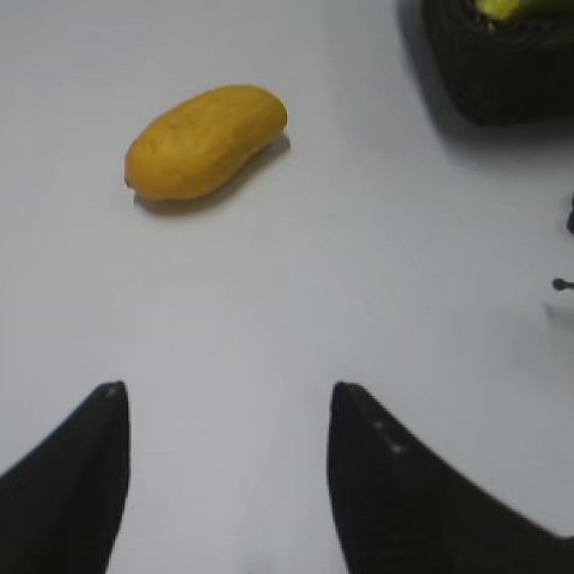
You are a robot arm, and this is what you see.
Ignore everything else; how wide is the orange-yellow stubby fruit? 57 mm.
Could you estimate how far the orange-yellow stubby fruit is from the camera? 357 mm.
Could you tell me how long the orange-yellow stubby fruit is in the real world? 108 mm.
